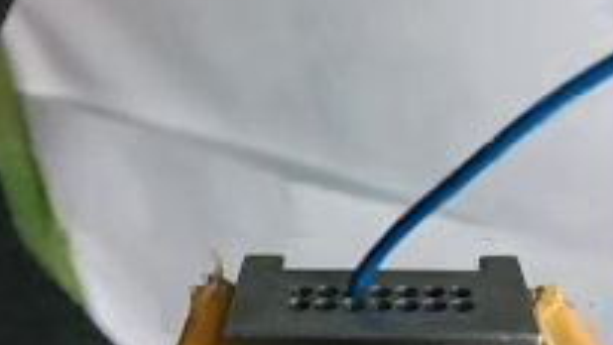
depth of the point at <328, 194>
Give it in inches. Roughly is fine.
19 in

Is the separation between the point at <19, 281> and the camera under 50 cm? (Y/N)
N

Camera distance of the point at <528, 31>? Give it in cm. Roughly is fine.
38 cm

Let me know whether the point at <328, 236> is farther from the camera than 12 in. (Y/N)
Y

